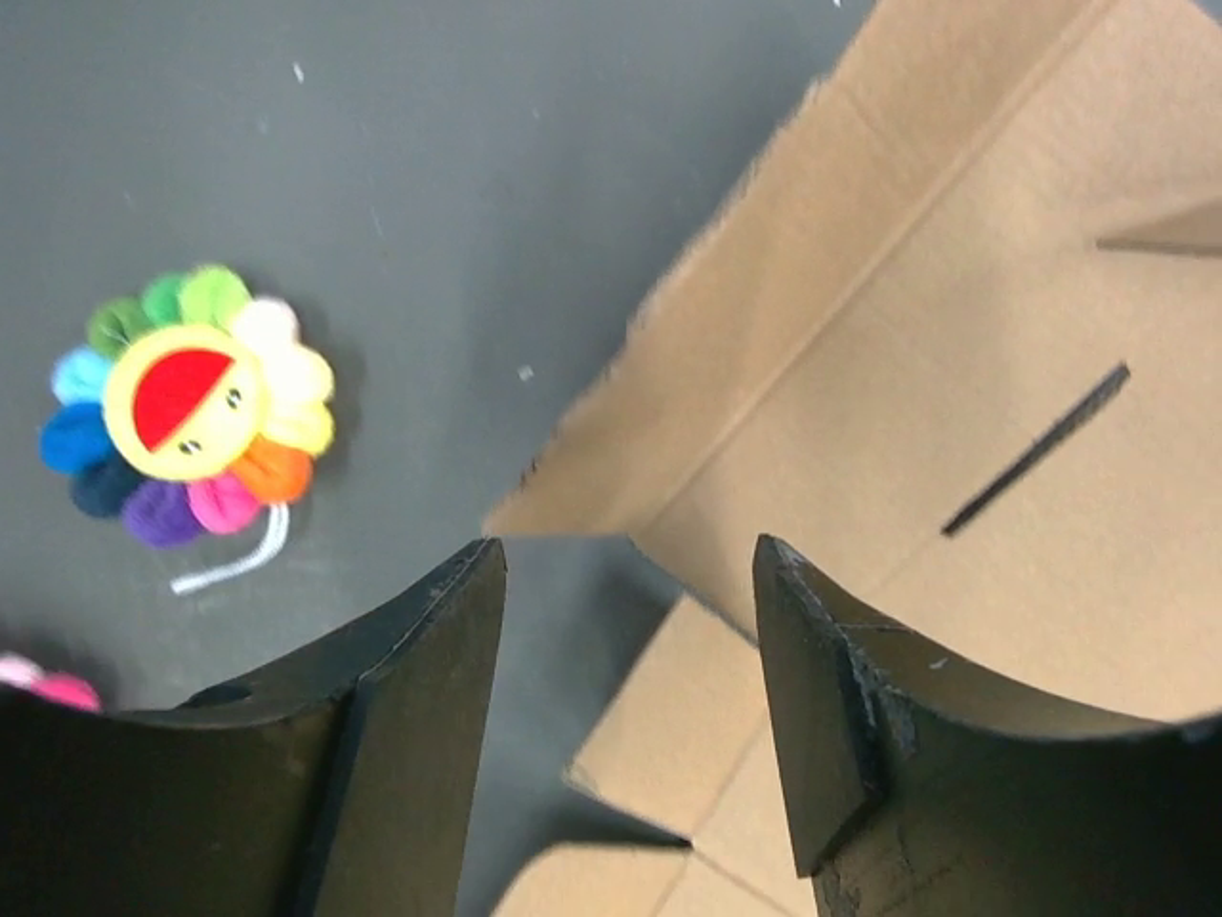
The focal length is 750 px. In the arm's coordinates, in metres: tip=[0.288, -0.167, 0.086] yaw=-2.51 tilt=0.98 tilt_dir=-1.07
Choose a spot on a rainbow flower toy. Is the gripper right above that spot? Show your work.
Rainbow flower toy: at (186, 402)
Going straight down, the gripper lands at: (583, 547)
Gap right in the image ≈ -0.102 m
Gap up in the image ≈ 0.036 m
Image right, in the arm's axes = (cos(yaw), sin(yaw)) = (cos(-2.51), sin(-2.51)) = (-0.807, -0.590)
Image up, in the arm's axes = (-sin(yaw), cos(yaw)) = (0.590, -0.807)
Move = gap right × image right + gap up × image up = -0.102 × (-0.807, -0.590) + 0.036 × (0.590, -0.807) = (0.104, 0.031) m
Target = tip + move = (0.288, -0.167) + (0.104, 0.031) = (0.392, -0.136) m
Length of the move = √(0.104² + 0.031²) = 0.109 m
Lined up (within 0.02 m)? 0.109 ≥ 0.02, so no
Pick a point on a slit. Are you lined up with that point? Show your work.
Slit: at (1032, 449)
Going straight down, the gripper lands at: (583, 547)
Gap right in the image ≈ 0.111 m
Gap up in the image ≈ 0.026 m
Image right, in the arm's axes = (cos(yaw), sin(yaw)) = (cos(-2.51), sin(-2.51)) = (-0.807, -0.590)
Image up, in the arm's axes = (-sin(yaw), cos(yaw)) = (0.590, -0.807)
Move = gap right × image right + gap up × image up = 0.111 × (-0.807, -0.590) + 0.026 × (0.590, -0.807) = (-0.074, -0.086) m
Target = tip + move = (0.288, -0.167) + (-0.074, -0.086) = (0.214, -0.253) m
Length of the move = √((-0.074)² + (-0.086)²) = 0.113 m
Lined up (within 0.02 m)? 0.113 ≥ 0.02, so no
